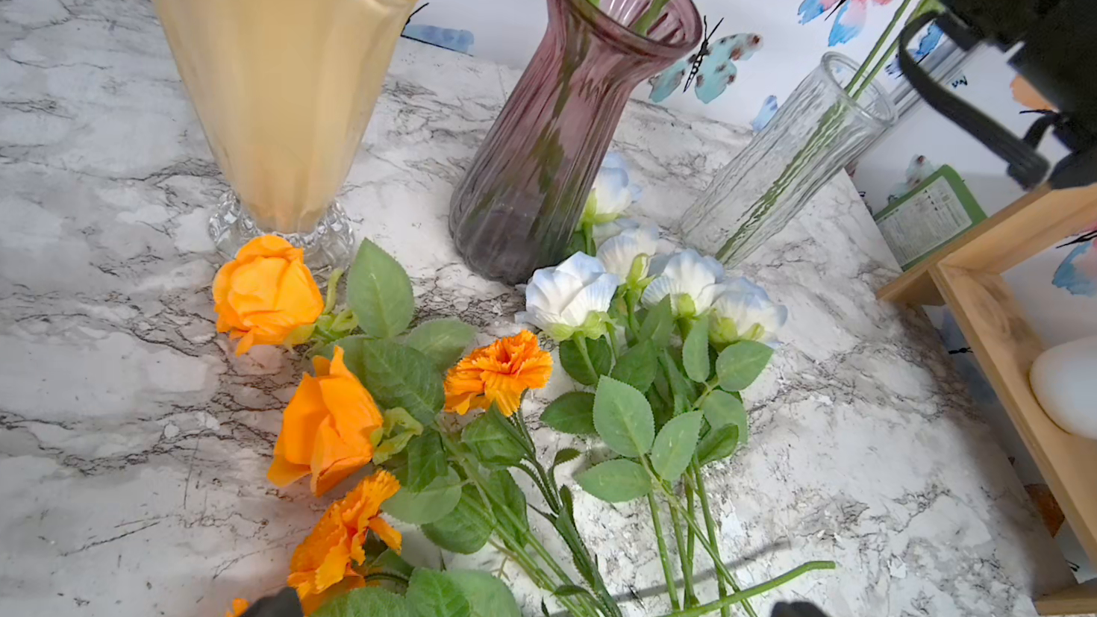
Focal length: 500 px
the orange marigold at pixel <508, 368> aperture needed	0.042 m
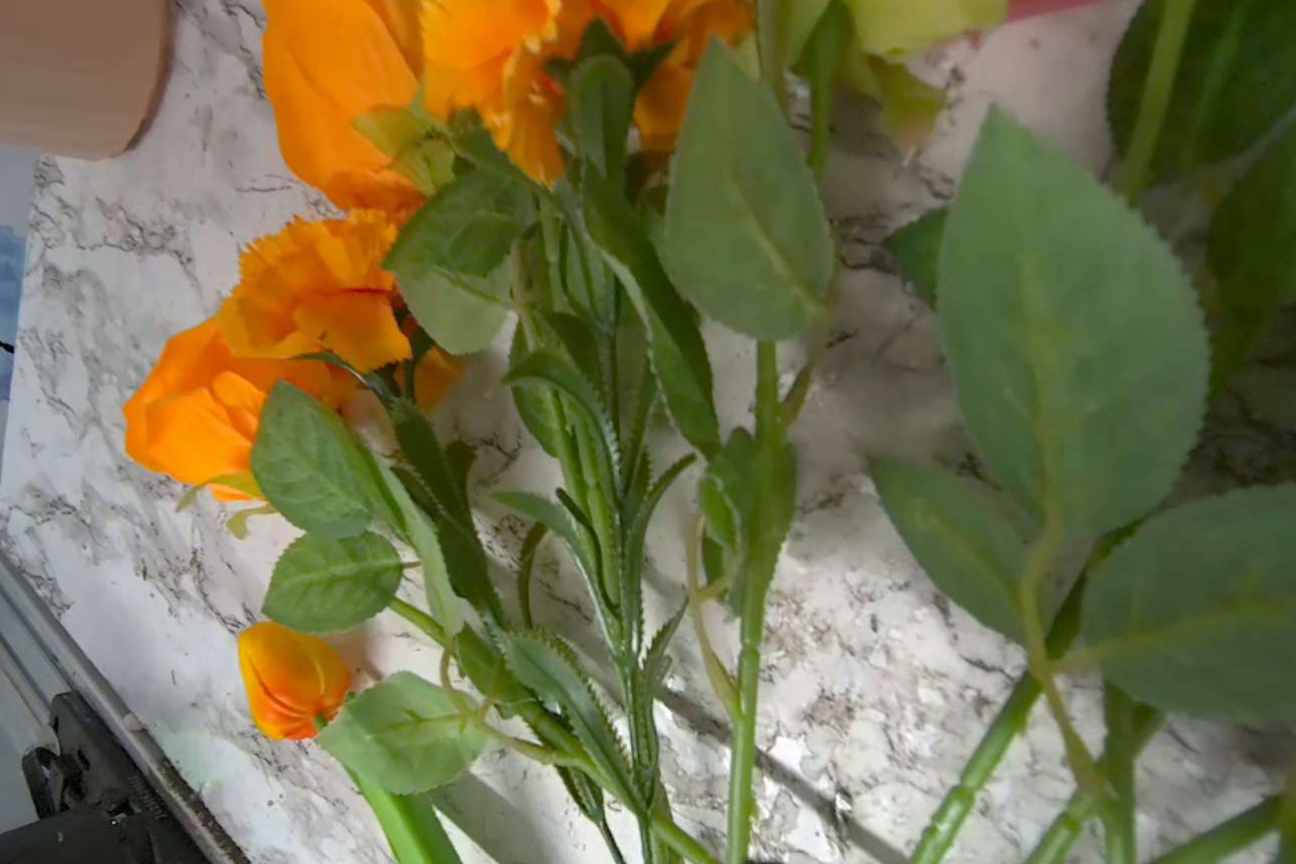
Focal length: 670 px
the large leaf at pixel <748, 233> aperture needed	0.028 m
